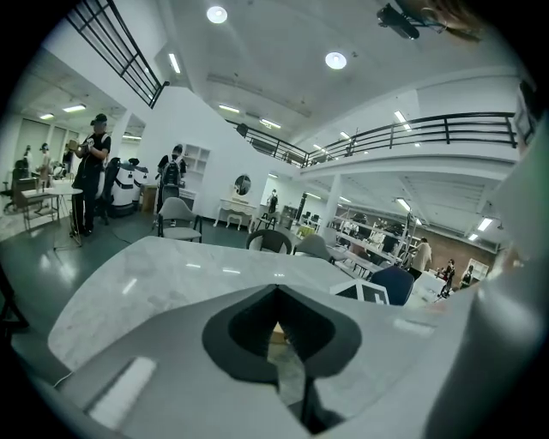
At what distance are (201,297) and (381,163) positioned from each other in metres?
3.217

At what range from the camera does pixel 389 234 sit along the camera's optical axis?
6.229 ft

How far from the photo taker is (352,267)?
11.916 ft

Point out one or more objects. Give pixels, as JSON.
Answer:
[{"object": "table", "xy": [154, 283]}]

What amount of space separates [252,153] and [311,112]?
4.255 m

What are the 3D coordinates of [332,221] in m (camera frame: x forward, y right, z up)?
(3.603, 1.640, -0.017)

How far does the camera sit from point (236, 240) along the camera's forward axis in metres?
2.660

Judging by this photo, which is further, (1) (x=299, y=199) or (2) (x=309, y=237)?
(1) (x=299, y=199)

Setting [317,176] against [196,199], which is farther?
[317,176]

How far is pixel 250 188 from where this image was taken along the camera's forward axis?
3.560 metres

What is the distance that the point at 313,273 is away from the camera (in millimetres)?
675

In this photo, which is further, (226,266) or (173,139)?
(173,139)

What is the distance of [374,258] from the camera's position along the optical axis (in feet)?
9.255

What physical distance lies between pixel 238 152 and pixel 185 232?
2746mm

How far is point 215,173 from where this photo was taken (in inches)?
120.78

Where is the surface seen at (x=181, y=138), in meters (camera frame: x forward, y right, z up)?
(2.508, -2.361, 2.073)

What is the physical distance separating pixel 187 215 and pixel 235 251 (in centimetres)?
117.2

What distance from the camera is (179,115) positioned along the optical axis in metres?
2.335
